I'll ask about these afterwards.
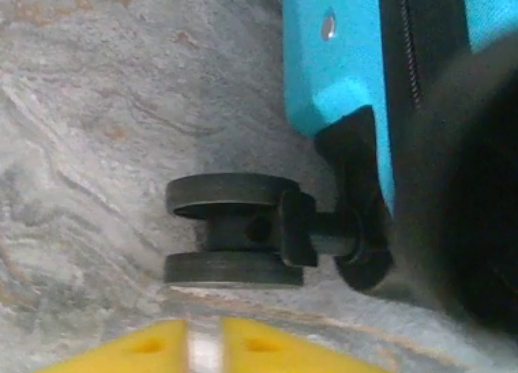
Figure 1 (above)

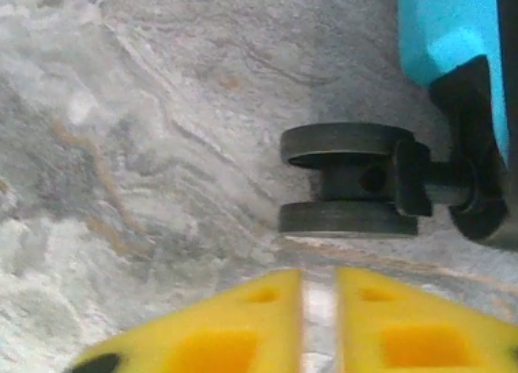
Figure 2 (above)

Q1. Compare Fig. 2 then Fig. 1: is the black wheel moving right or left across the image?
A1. Left.

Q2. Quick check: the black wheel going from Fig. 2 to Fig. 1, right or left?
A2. Left.

